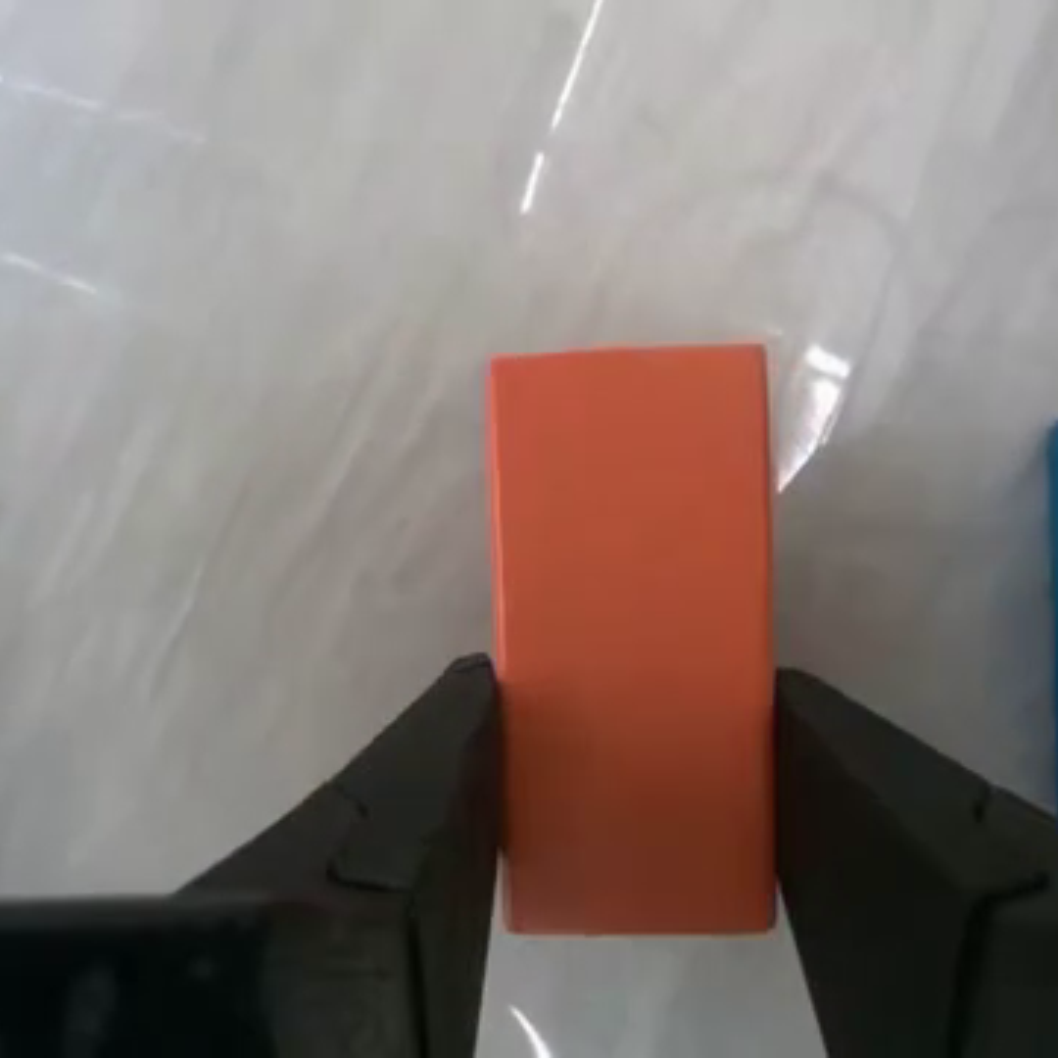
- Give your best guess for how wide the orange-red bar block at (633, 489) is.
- 2.7 centimetres.
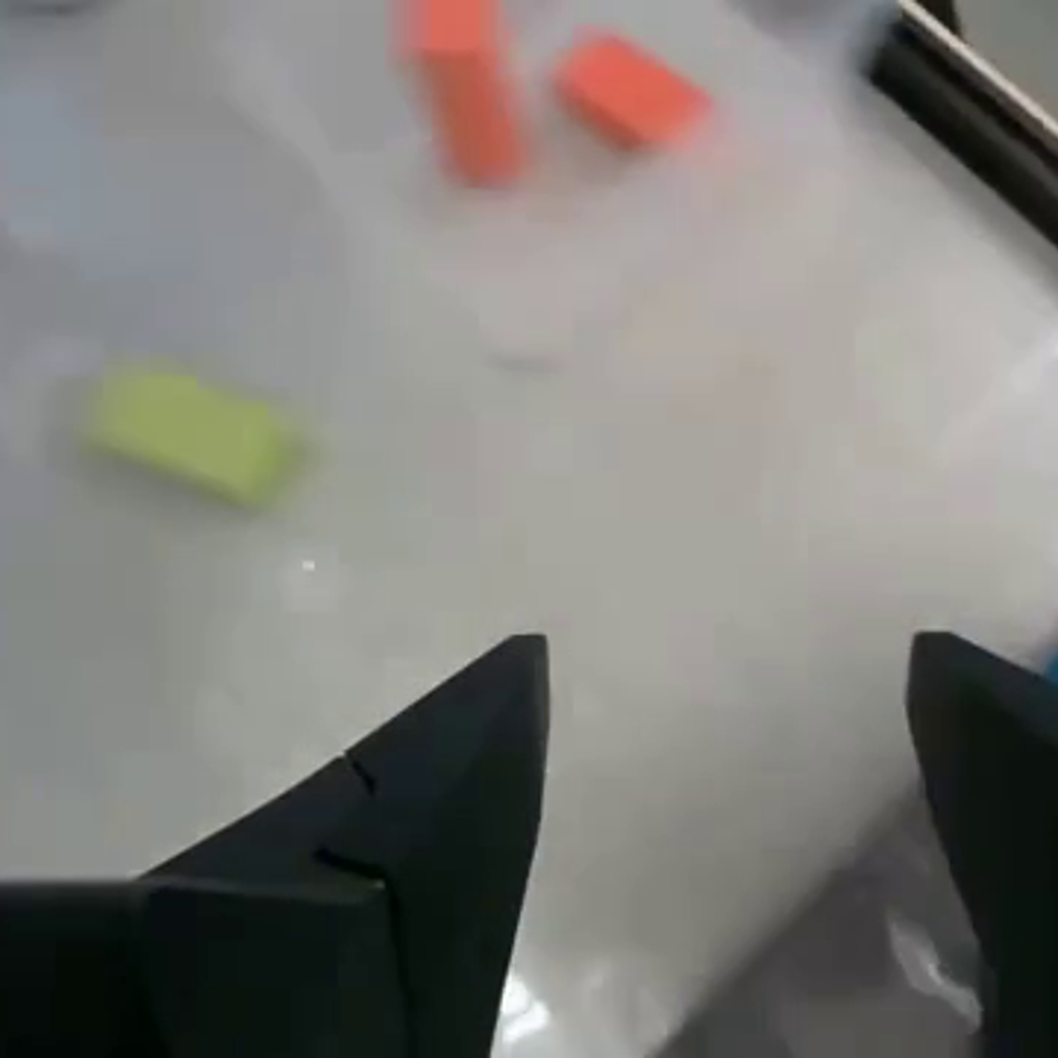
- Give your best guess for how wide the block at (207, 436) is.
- 3.1 centimetres.
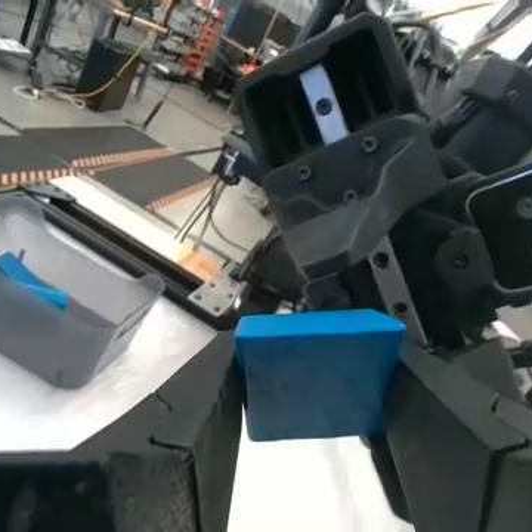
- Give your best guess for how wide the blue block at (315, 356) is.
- 2.9 centimetres.
